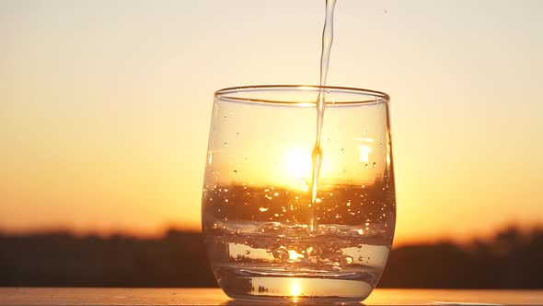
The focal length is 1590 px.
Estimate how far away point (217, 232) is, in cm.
67.6
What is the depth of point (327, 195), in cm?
65.7
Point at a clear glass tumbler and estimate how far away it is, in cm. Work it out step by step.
Pixel: (283, 194)
Edge pixels: (297, 86), (299, 301)
Apparent span = √((299 − 297)² + (301 − 86)²) = 215 px
Physical span ≈ 9.0 cm
Distance = focal length × physical span / apparent span = 1590 × 9.0 / 215 = 66.6 cm
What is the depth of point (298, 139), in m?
0.664
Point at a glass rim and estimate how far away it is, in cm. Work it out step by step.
Pixel: (302, 88)
Edge pixels: (213, 93), (388, 97)
Apparent span = √((388 − 213)² + (97 − 93)²) = 175 px
Physical span ≈ 7.6 cm
Distance = focal length × physical span / apparent span = 1590 × 7.6 / 175 = 69.1 cm
